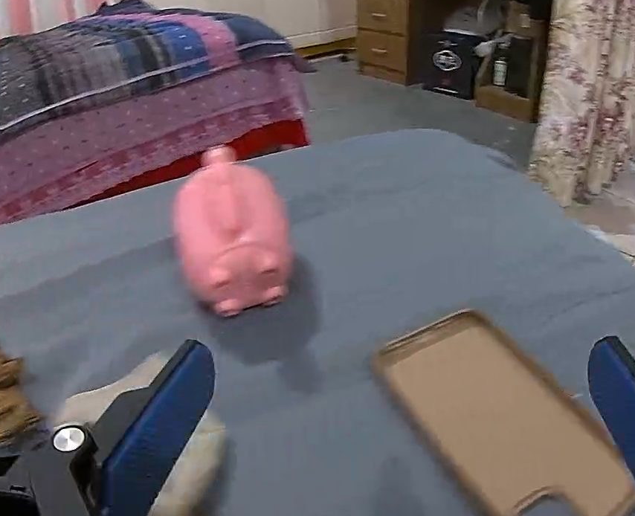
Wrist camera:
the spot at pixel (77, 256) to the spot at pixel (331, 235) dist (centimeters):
20.8
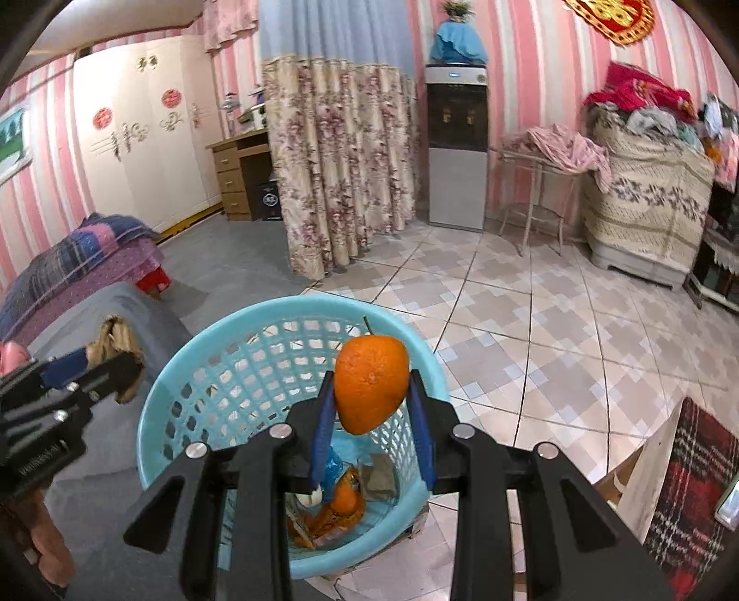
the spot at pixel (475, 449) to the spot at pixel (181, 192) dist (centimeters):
307.5
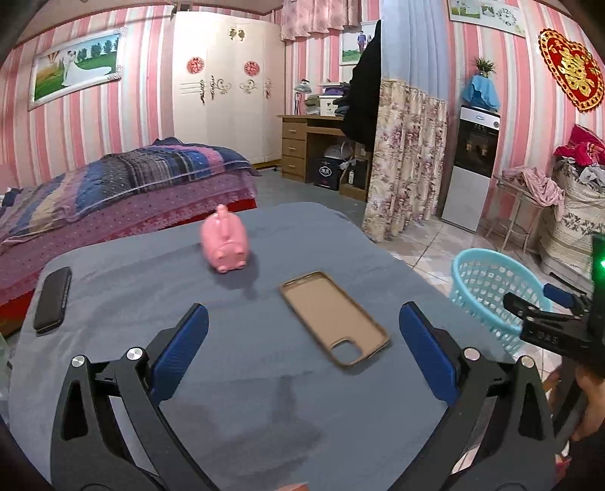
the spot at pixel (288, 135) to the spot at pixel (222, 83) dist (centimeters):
103.9
